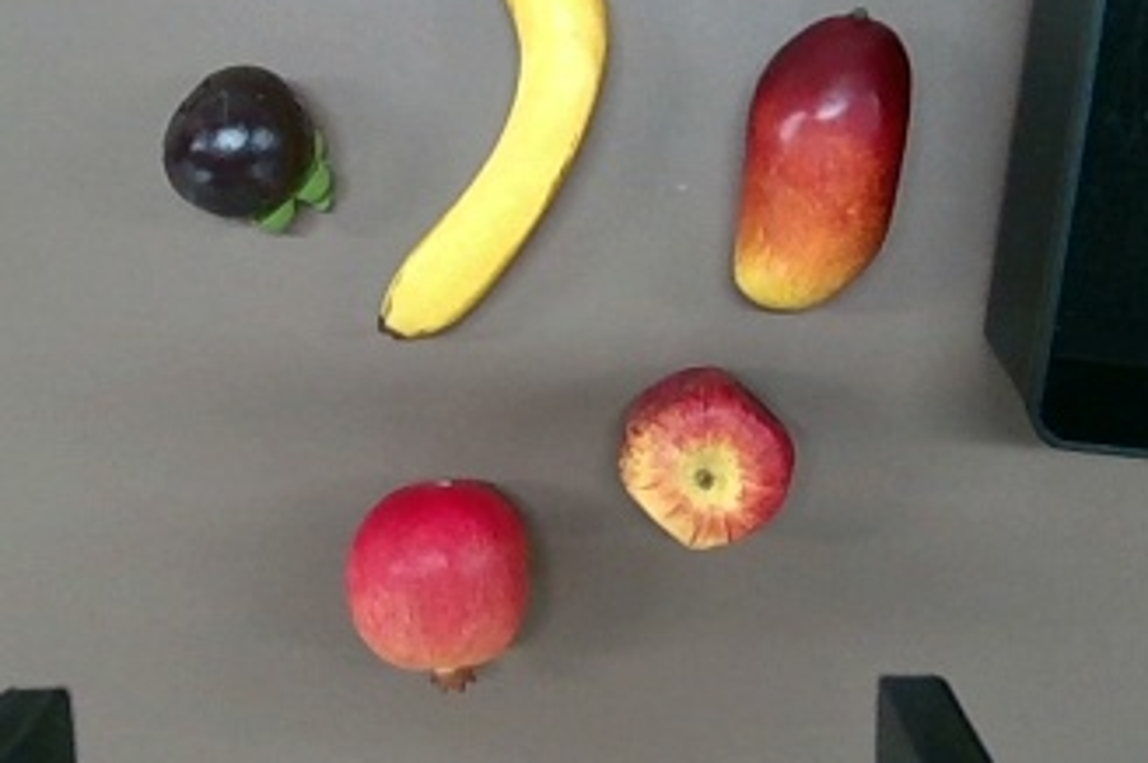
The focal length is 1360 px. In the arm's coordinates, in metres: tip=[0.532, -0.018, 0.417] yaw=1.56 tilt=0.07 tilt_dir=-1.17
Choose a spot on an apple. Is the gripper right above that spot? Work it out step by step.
Apple: at (701, 460)
Where the gripper would land: (611, 230)
Gap right in the image ≈ 0.036 m
Gap up in the image ≈ -0.084 m
Image right, in the arm's axes = (cos(yaw), sin(yaw)) = (cos(1.56), sin(1.56)) = (0.011, 1.000)
Image up, in the arm's axes = (-sin(yaw), cos(yaw)) = (-1.000, 0.011)
Move = gap right × image right + gap up × image up = 0.036 × (0.011, 1.000) + (-0.084) × (-1.000, 0.011) = (0.084, 0.035) m
New position = tip + move = (0.532, -0.018) + (0.084, 0.035) = (0.616, 0.017) m
Length of the move = √(0.084² + 0.035²) = 0.091 m
Lined up (within 0.02 m)? 0.091 ≥ 0.02, so no
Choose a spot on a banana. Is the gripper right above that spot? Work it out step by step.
Banana: at (554, 89)
Where the gripper would land: (611, 230)
Gap right in the image ≈ -0.021 m
Gap up in the image ≈ 0.062 m
Image right, in the arm's axes = (cos(yaw), sin(yaw)) = (cos(1.56), sin(1.56)) = (0.011, 1.000)
Image up, in the arm's axes = (-sin(yaw), cos(yaw)) = (-1.000, 0.011)
Move = gap right × image right + gap up × image up = -0.021 × (0.011, 1.000) + 0.062 × (-1.000, 0.011) = (-0.062, -0.020) m
New position = tip + move = (0.532, -0.018) + (-0.062, -0.020) = (0.470, -0.038) m
Length of the move = √((-0.062)² + (-0.020)²) = 0.065 m
Lined up (within 0.02 m)? 0.065 ≥ 0.02, so no
